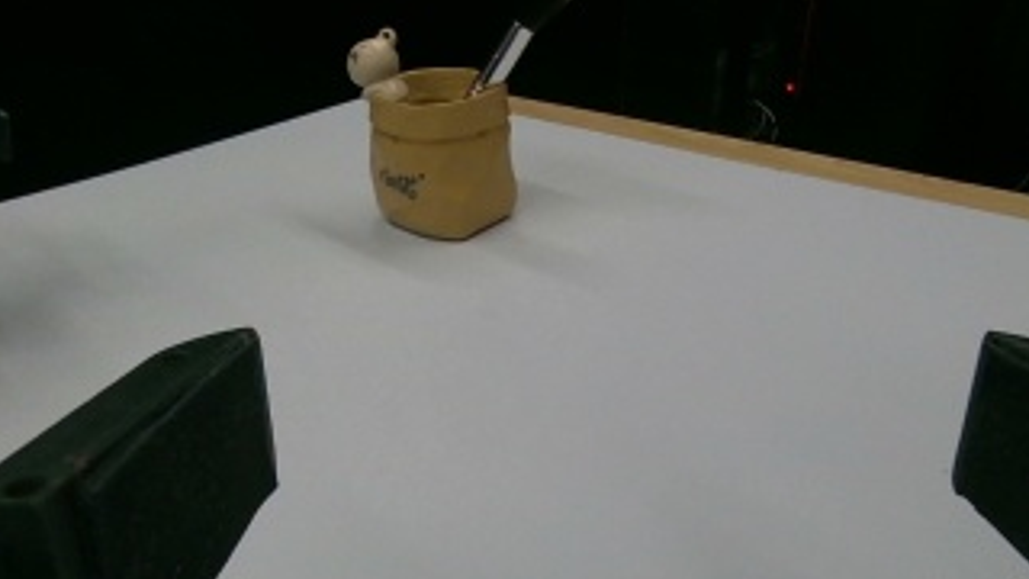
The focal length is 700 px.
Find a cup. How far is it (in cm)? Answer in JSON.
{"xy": [442, 178], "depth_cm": 36.9}
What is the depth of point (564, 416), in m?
0.259
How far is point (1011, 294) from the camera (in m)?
0.312
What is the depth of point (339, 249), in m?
0.386
